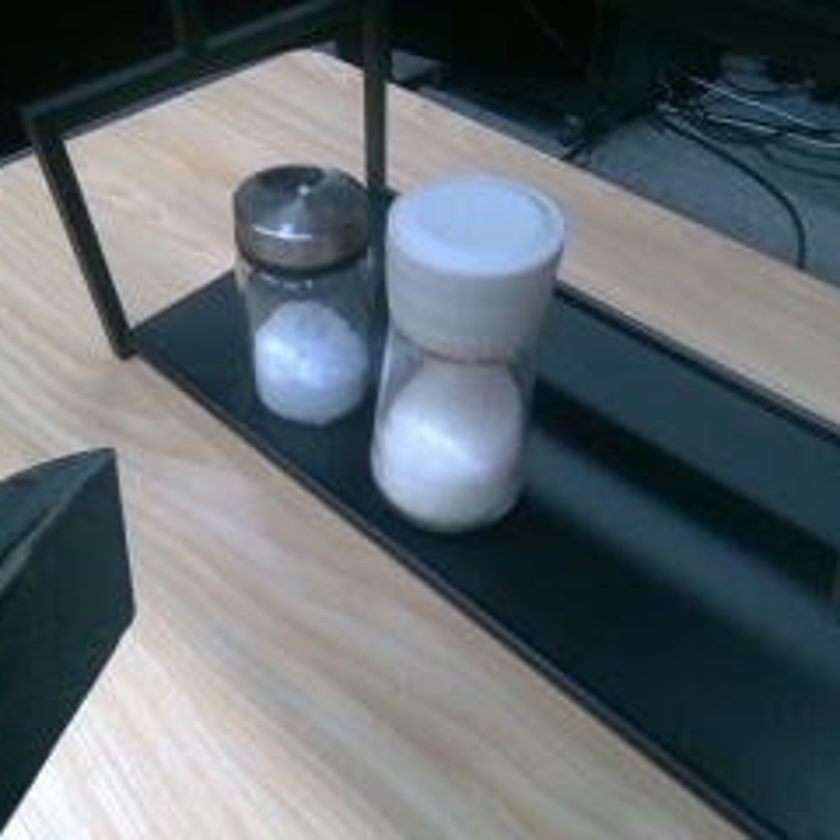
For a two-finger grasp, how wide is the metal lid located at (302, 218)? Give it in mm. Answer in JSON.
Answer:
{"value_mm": 50}
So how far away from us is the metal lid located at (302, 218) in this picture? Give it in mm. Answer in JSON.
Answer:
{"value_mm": 287}
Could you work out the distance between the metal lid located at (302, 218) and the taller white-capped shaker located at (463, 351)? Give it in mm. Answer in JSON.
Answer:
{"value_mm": 90}
